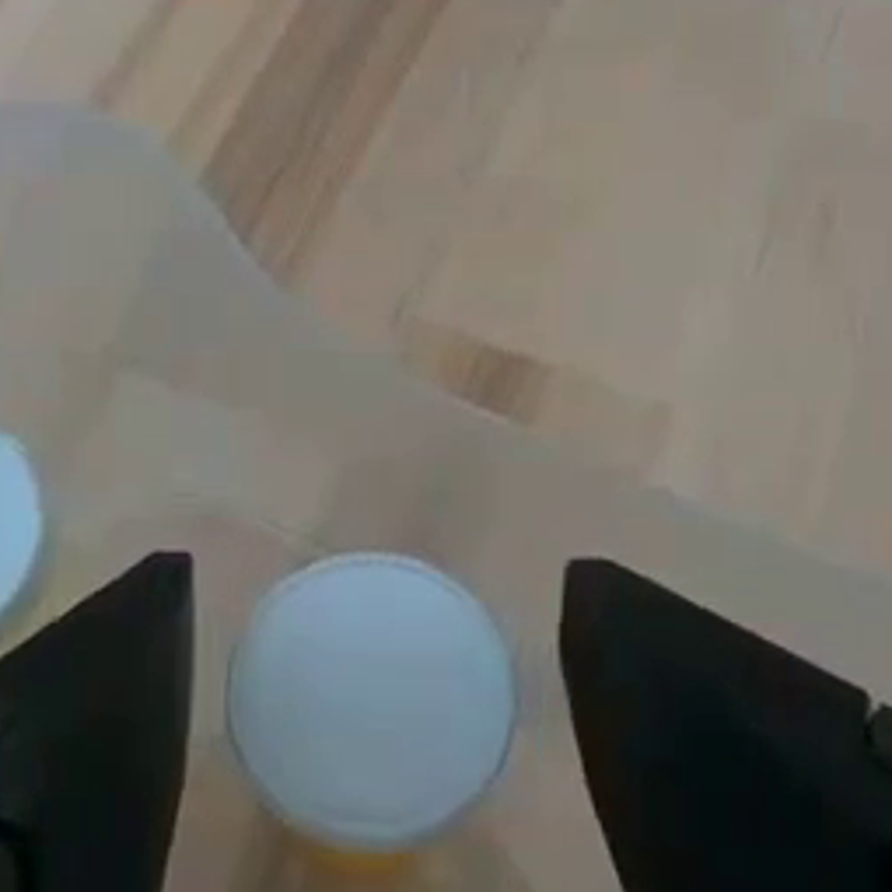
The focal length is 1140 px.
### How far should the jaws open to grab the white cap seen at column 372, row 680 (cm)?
2.3 cm

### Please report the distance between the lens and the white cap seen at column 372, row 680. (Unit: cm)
9.2 cm

